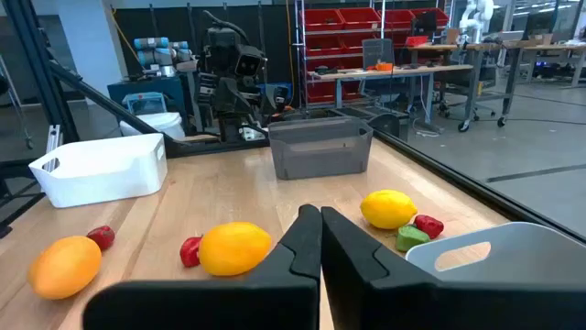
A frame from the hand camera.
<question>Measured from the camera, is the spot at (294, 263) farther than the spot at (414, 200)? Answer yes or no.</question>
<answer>no</answer>
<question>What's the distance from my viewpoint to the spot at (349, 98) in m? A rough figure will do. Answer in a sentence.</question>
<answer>The distance between the lens and the spot at (349, 98) is 3.8 m.</answer>
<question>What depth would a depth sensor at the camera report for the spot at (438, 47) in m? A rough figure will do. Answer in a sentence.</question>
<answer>The estimated depth of the spot at (438, 47) from the camera is 3.5 m.</answer>
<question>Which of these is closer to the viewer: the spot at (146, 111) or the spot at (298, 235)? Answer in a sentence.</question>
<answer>Looking at the spot at (146, 111) and the spot at (298, 235), what sits nearer the lens is the spot at (298, 235).</answer>
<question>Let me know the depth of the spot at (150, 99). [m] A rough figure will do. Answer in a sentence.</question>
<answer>As far as I can tell, the spot at (150, 99) is 2.5 m from the camera.</answer>
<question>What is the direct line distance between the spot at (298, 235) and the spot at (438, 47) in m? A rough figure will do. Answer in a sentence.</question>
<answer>Going straight from the spot at (298, 235) to the spot at (438, 47) covers 4.0 m.</answer>
